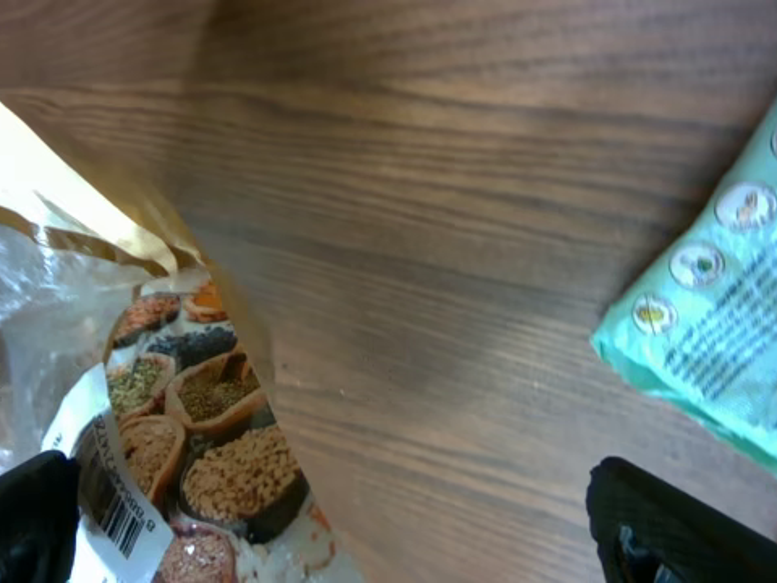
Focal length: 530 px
What lateral offset do the fingertips have to make up to be aligned with the green-white packet at column 734, row 332?

The left/right gap between the gripper fingers and the green-white packet at column 734, row 332 measures 10.7 centimeters right.

What is the remaining forward travel for the fingers to reach the green-white packet at column 734, row 332?

Only counting the approach direction, the green-white packet at column 734, row 332 is forward of the fingertip plane by 5.5 centimeters.

